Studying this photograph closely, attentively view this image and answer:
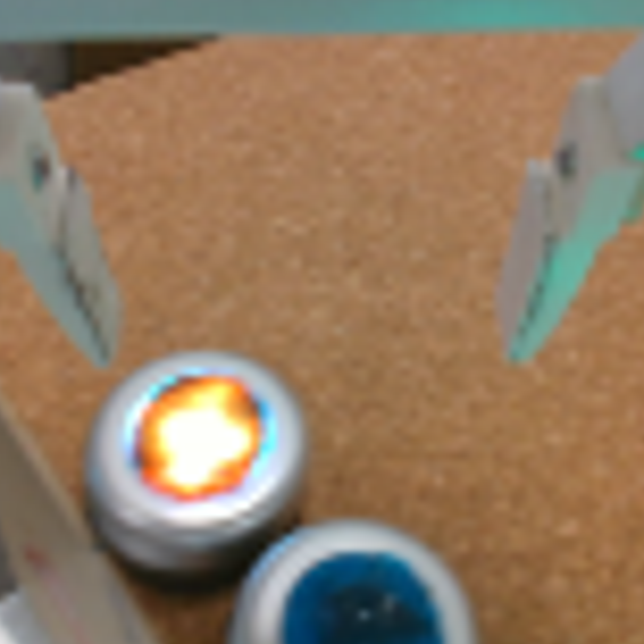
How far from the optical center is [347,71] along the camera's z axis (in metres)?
0.442

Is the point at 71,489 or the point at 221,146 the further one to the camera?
the point at 221,146

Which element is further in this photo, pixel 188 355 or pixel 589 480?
pixel 589 480

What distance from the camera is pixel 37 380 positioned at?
0.314 m

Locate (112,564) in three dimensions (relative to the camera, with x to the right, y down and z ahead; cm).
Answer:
(-6.5, 7.5, 27.6)

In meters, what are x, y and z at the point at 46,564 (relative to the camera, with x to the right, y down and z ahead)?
(-0.138, 0.122, 0.448)

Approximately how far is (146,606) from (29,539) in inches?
8.38

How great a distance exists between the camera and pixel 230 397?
264 millimetres

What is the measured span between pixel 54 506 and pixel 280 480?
3.74 inches

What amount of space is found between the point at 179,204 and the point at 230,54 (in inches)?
4.31

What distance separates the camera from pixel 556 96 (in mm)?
442

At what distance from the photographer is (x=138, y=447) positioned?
25.4 cm

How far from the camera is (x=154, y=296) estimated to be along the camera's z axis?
343 mm

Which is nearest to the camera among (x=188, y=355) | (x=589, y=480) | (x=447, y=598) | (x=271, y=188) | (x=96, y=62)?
(x=447, y=598)

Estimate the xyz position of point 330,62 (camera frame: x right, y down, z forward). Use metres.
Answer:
(0.004, -0.131, 0.446)

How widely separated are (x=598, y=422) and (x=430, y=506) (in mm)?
74

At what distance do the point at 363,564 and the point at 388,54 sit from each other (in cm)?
29.8

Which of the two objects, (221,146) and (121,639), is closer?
(121,639)

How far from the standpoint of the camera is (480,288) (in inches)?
14.15

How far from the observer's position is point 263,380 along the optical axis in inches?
10.90

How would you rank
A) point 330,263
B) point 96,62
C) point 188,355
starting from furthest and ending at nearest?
1. point 96,62
2. point 330,263
3. point 188,355

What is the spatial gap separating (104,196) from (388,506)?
18.0 centimetres

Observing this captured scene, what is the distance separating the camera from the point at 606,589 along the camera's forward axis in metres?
0.284
